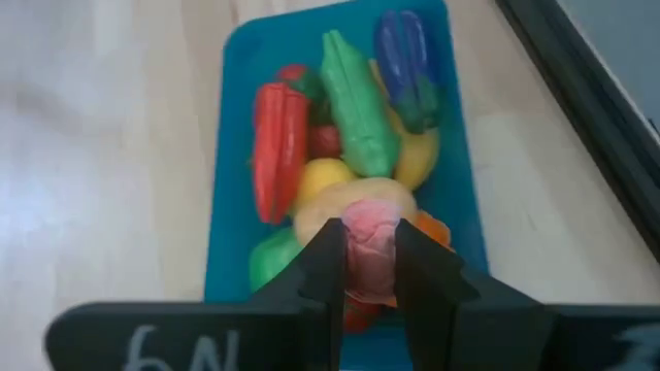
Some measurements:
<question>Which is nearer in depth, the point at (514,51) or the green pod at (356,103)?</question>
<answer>The green pod at (356,103).</answer>
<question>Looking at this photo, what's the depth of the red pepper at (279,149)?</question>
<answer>Around 17.1 cm.</answer>
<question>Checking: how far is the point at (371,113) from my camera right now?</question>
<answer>Around 18.0 cm.</answer>
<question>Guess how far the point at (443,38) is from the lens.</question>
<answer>Around 16.8 cm.</answer>
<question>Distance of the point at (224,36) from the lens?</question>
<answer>Around 28.7 cm.</answer>
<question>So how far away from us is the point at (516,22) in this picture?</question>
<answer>Around 22.6 cm.</answer>
